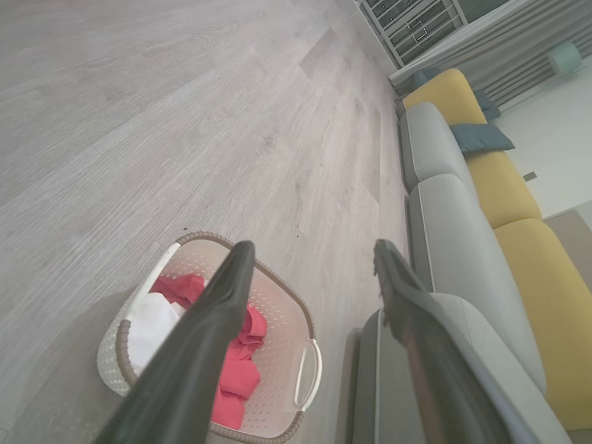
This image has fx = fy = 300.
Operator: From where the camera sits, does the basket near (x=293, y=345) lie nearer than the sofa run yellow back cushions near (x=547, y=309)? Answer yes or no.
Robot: Yes.
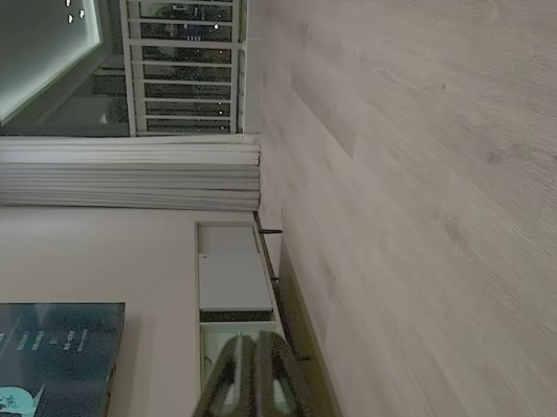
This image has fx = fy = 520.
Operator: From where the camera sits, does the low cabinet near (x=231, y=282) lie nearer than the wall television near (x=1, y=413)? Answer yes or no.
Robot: No.
